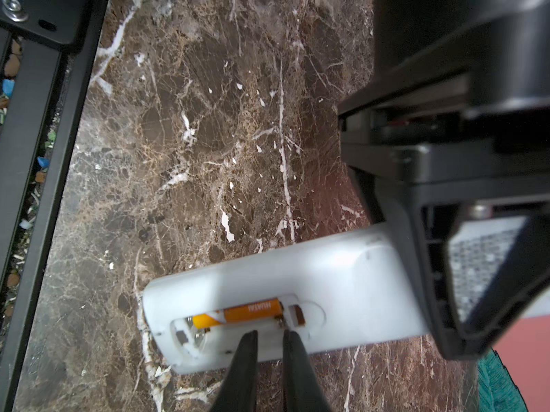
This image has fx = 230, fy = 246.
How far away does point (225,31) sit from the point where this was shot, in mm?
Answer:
267 mm
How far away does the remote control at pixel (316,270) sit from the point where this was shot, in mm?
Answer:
93 mm
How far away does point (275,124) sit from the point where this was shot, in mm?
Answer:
288 mm
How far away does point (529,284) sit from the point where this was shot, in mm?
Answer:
78 mm
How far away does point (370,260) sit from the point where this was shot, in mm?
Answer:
91 mm
